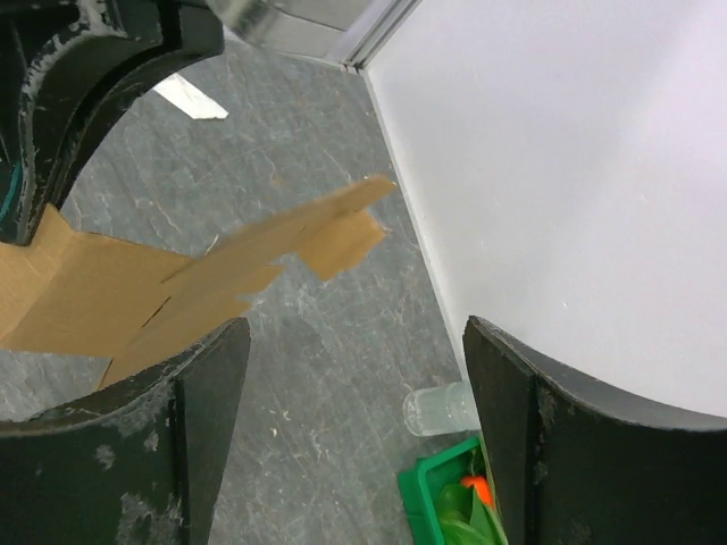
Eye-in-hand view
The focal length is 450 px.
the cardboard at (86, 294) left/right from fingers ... 4.7 inches left
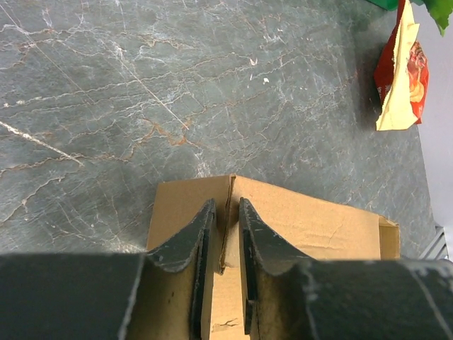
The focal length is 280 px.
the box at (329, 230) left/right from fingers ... 2.9 inches right
